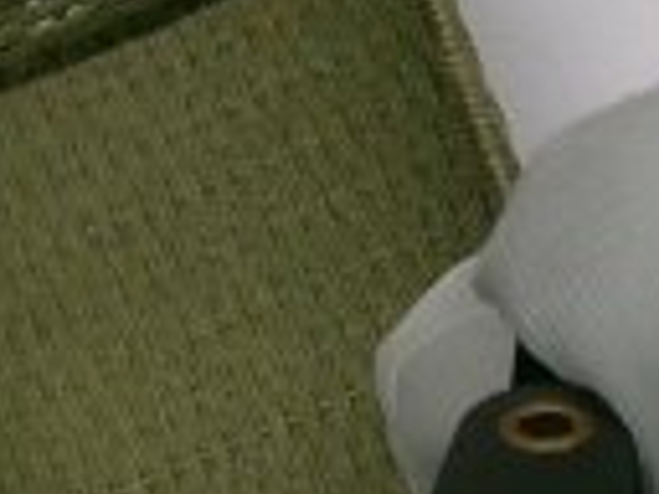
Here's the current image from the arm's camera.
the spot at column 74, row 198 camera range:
48.6 cm
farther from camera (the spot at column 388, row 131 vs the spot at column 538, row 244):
The spot at column 388, row 131
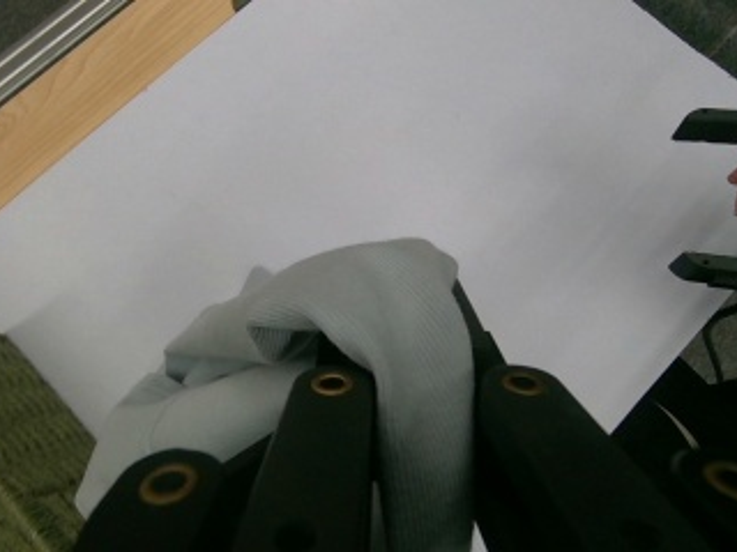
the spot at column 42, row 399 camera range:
37.2 cm
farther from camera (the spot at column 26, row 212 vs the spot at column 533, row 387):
The spot at column 26, row 212
